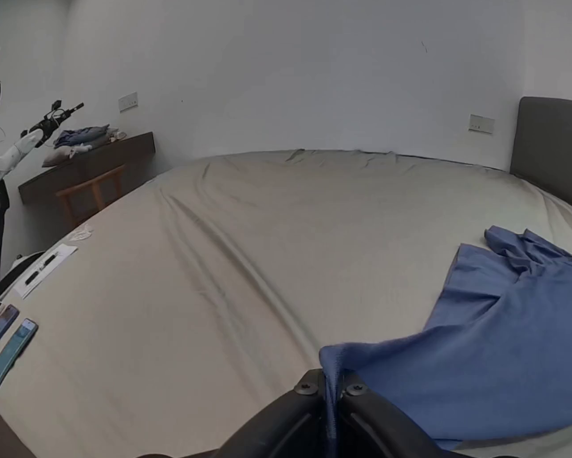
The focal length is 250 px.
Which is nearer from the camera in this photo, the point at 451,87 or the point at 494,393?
the point at 494,393

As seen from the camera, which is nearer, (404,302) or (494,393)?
(494,393)

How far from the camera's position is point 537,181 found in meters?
0.86

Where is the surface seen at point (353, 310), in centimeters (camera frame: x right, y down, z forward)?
(8.4, 10.2, 29.7)

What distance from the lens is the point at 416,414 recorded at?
15.0 cm

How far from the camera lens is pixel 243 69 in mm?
1235

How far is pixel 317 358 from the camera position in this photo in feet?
0.80

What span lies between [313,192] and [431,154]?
965 mm

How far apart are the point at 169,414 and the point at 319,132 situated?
53.98 inches

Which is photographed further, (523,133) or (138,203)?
(523,133)

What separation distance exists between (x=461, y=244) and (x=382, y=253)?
0.17 metres

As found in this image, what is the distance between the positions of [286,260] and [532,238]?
20.40 inches

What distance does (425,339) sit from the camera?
0.708ft

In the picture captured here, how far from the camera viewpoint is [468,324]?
8.99 inches

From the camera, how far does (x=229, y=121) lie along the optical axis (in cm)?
138.0

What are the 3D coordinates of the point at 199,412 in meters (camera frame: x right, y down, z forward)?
(-0.095, 0.175, 0.198)

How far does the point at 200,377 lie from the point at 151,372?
66 millimetres

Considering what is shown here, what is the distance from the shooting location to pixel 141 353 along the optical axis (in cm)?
26.8

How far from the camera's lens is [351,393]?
0.241ft

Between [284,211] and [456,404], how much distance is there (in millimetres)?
517

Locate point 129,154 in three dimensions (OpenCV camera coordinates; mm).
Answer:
(-925, -455, 1296)

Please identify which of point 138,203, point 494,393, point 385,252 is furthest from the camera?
point 138,203

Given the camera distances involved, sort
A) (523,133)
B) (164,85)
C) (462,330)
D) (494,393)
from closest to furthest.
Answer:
1. (494,393)
2. (462,330)
3. (523,133)
4. (164,85)
